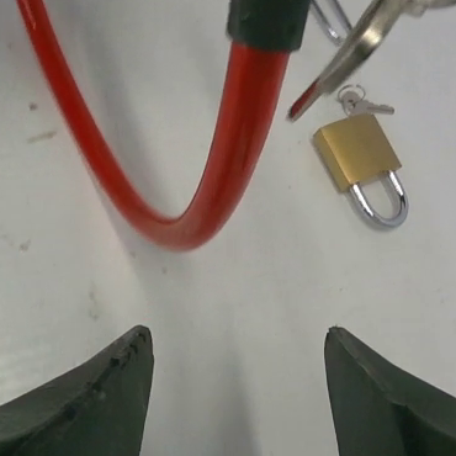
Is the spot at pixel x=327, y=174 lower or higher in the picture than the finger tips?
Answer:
higher
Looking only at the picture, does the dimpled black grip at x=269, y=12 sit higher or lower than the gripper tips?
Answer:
higher
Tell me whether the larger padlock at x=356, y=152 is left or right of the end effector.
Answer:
right
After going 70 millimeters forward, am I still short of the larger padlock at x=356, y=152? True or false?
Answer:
true
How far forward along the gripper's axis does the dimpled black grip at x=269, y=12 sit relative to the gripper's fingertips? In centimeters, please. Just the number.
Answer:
1.6
